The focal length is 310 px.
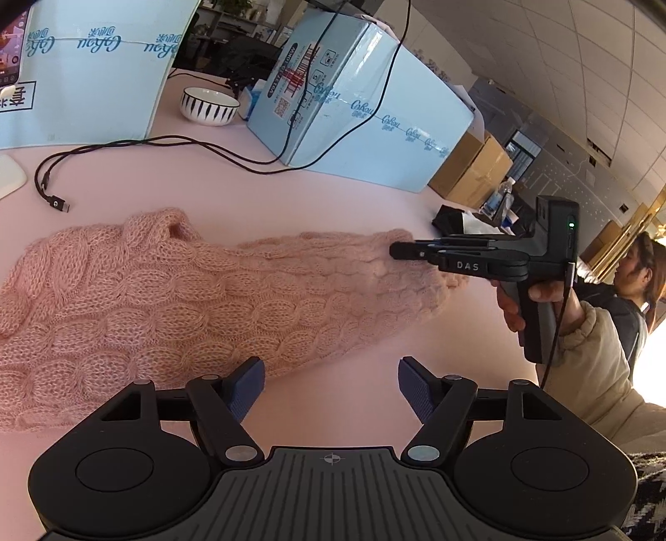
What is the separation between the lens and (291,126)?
1.450 feet

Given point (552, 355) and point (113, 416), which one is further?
point (552, 355)

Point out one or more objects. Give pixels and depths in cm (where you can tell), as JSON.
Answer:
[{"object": "striped bowl", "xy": [209, 106], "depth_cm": 41.9}, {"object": "pink cable-knit sweater", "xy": [175, 300]}, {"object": "pink table", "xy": [333, 200], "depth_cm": 47.6}, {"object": "person", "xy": [641, 275]}]

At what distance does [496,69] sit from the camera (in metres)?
3.869

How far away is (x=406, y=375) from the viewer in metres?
0.131

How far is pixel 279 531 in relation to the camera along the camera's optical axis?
0.039 meters

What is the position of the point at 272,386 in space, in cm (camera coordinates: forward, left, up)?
(20.1, 4.2, -6.8)

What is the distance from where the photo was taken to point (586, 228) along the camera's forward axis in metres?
4.075

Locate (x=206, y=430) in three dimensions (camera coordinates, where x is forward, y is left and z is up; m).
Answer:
(0.068, 0.032, -0.036)

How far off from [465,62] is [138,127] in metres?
6.588

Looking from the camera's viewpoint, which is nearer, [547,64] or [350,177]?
[350,177]

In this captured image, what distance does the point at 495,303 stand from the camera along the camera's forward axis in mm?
539

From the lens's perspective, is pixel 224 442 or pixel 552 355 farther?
pixel 552 355

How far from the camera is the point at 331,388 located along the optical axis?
0.737 ft

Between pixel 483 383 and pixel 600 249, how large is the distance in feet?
16.362

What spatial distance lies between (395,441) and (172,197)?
312 mm

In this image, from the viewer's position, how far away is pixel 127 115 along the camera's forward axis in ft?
0.909

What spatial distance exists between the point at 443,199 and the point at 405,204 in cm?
37.0
